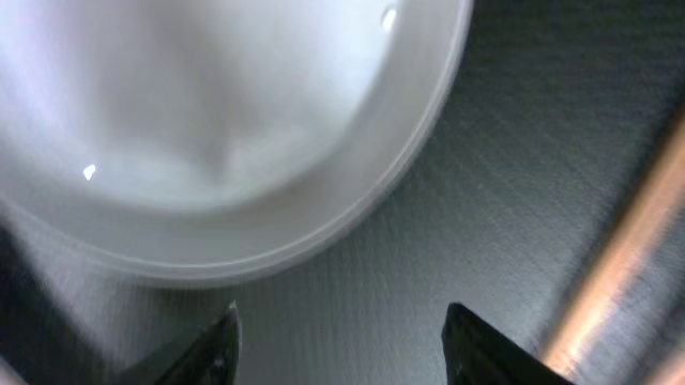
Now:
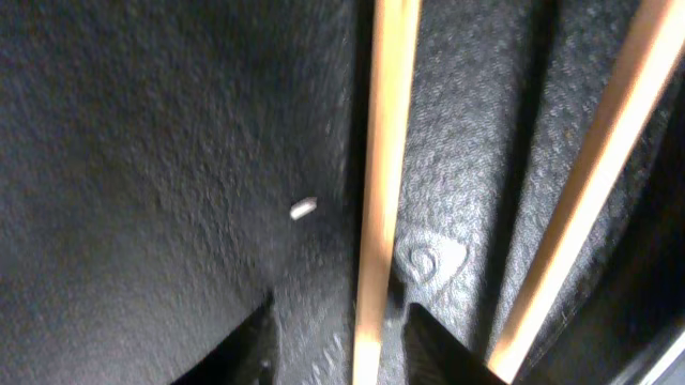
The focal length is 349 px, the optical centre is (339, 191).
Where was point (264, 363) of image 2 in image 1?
on the gripper
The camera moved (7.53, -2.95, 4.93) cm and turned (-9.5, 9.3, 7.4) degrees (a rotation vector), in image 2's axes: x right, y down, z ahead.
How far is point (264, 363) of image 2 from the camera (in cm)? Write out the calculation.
Same point in image 1: it moves with the camera, so can't triangulate
Depth by eye ≈ 8.1 cm
